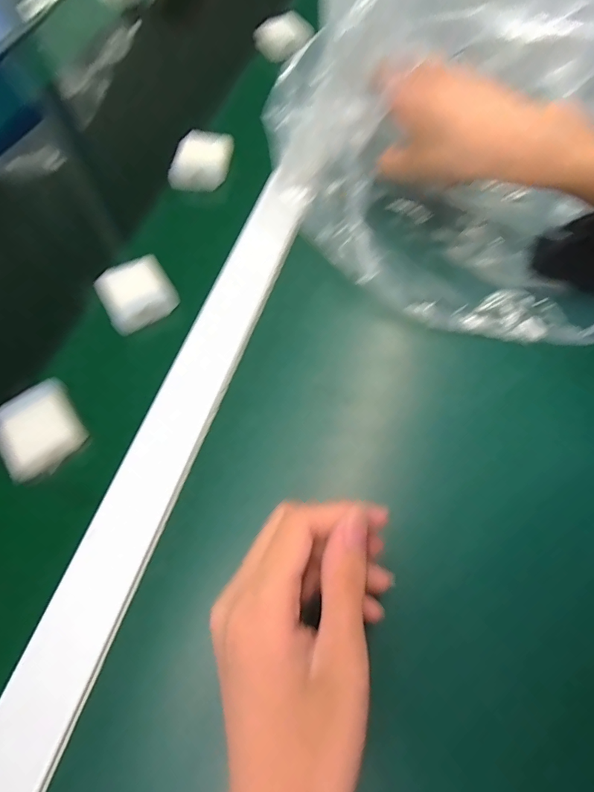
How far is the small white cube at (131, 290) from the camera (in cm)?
33.1
